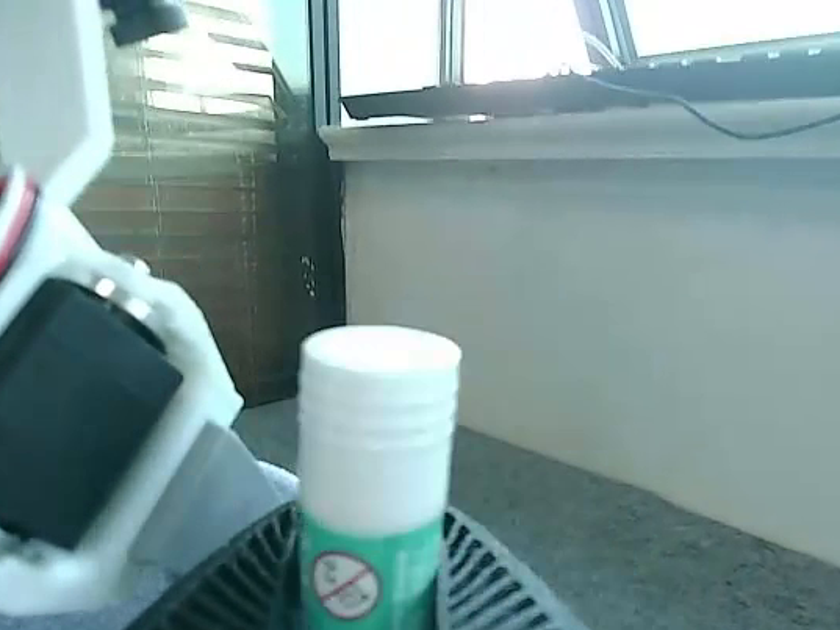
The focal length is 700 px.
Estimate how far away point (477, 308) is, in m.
0.640
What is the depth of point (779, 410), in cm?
45.7
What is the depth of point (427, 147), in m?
0.634
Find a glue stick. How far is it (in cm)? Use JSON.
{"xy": [377, 383], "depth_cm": 9.2}
